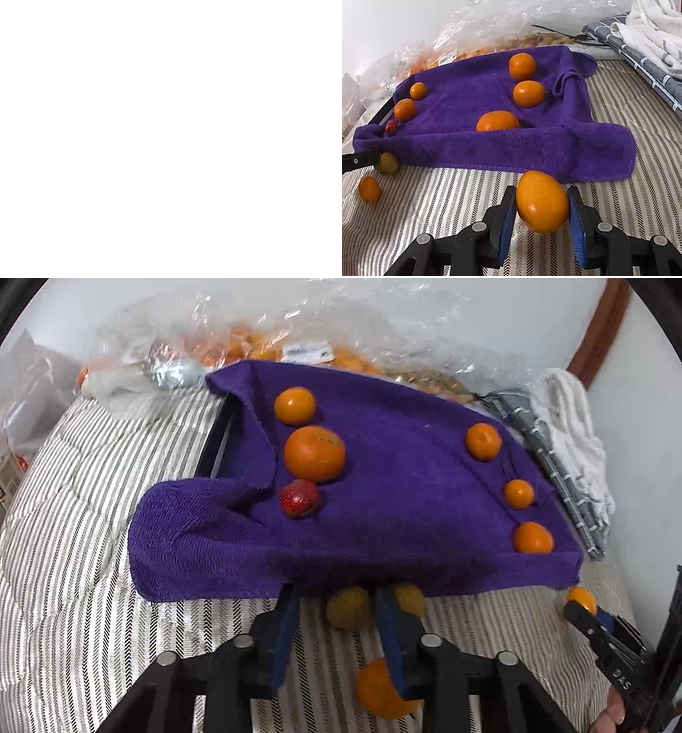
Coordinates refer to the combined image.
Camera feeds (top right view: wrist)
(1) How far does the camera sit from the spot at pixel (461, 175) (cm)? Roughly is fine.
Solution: 17
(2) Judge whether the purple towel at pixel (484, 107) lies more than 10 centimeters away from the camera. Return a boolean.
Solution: True
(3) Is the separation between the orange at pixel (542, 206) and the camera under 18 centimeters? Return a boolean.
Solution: True
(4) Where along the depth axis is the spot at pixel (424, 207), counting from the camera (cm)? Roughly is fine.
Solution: 16
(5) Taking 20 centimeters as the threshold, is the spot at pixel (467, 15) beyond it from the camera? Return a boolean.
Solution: True
